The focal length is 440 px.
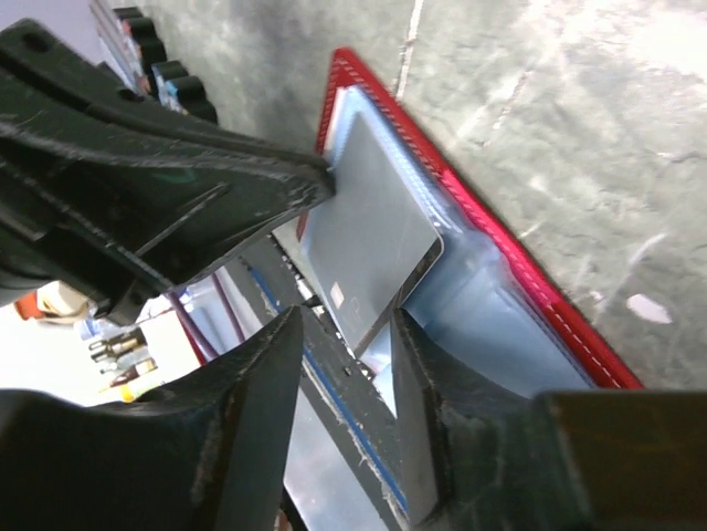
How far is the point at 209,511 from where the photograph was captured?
7.0 cm

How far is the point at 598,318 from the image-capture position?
0.320ft

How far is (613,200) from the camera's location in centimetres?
8.5

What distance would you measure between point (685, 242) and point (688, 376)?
28mm

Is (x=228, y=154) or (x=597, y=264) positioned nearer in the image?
(x=597, y=264)

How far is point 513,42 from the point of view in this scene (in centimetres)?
9.1

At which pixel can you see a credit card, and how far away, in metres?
(370,227), 0.148 metres

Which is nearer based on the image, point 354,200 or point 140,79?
point 354,200

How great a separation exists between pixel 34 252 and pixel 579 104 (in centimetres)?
17.8

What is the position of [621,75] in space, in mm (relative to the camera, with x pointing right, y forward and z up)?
(46, 76, 33)

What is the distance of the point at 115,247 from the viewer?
16.3 centimetres

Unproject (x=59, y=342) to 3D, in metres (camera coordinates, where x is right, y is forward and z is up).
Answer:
(-1.680, 2.384, -0.438)

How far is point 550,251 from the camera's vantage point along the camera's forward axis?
0.102m

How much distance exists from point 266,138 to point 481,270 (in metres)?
0.151

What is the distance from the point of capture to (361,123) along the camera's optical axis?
0.138 metres

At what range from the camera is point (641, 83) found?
0.074 m

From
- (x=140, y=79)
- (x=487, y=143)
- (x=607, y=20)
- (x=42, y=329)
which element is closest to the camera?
(x=607, y=20)

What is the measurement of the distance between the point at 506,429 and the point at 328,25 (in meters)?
0.140
